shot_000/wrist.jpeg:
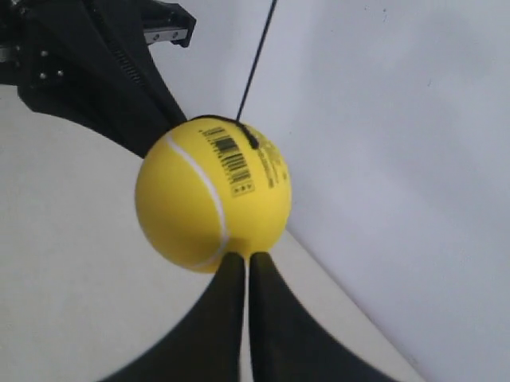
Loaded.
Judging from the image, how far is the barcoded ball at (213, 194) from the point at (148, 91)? 6.2cm
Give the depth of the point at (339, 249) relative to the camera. 39.6cm
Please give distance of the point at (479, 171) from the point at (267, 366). 27.8cm
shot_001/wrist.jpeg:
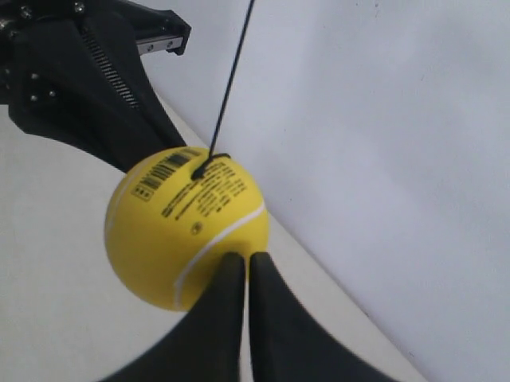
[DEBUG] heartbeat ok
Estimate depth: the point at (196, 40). 53.2cm
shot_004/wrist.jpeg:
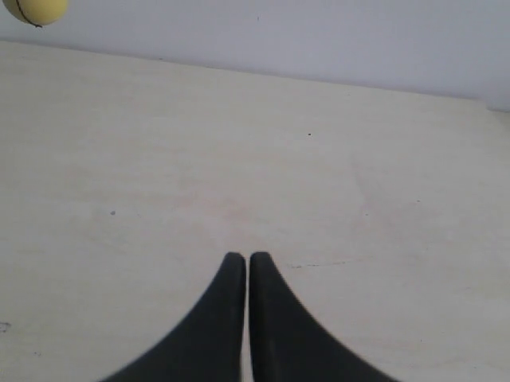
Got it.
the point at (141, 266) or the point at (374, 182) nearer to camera the point at (141, 266)
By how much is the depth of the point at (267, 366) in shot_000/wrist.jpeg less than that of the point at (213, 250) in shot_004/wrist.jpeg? 27.6cm
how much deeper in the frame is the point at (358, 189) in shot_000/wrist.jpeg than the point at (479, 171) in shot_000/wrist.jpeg 8.2cm
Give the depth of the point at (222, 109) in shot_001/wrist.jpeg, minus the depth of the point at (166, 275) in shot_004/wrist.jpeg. 18.1cm
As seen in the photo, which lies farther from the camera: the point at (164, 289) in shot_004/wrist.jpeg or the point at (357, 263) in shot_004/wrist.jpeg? the point at (357, 263) in shot_004/wrist.jpeg
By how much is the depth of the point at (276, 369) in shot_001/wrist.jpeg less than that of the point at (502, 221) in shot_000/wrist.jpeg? 21.8cm
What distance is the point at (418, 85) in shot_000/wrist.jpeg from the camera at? 31.4cm
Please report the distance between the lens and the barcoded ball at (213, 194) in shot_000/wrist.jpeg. 11.1cm
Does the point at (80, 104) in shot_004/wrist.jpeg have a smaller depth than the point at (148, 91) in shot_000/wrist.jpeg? no
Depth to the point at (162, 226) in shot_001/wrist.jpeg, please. 10.7cm
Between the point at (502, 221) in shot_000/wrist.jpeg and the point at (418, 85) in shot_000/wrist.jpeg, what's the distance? 11.8cm
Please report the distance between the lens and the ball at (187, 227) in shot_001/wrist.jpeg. 10.7cm
